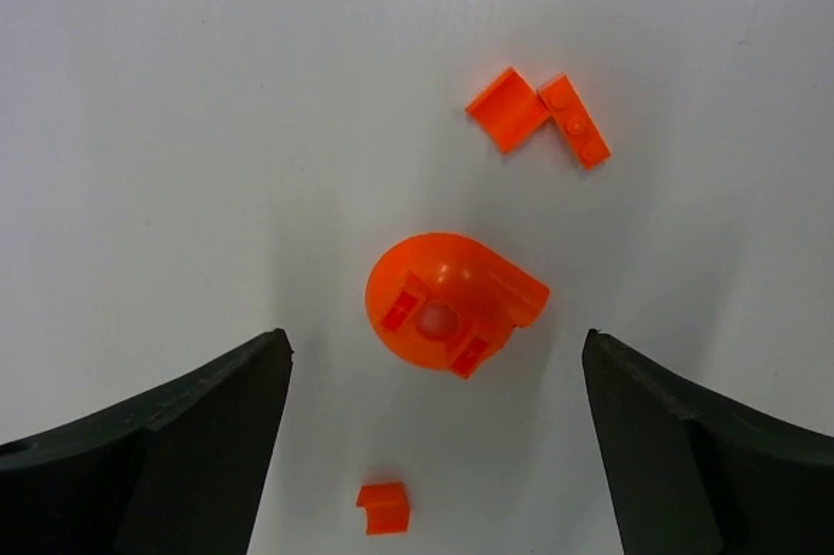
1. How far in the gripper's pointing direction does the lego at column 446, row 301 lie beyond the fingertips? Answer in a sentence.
In the gripper's forward direction, the gap from the tips to the lego at column 446, row 301 measures 0.6 in.
